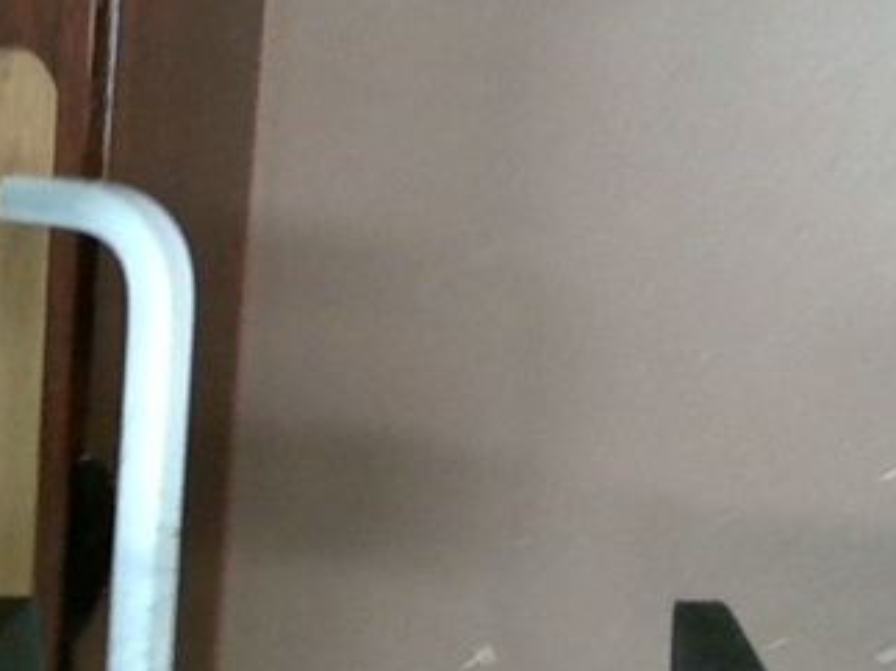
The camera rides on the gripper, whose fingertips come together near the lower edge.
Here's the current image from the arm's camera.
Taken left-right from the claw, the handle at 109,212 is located 41 mm left.
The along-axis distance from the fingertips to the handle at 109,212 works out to 17 mm.
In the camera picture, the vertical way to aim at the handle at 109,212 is up.
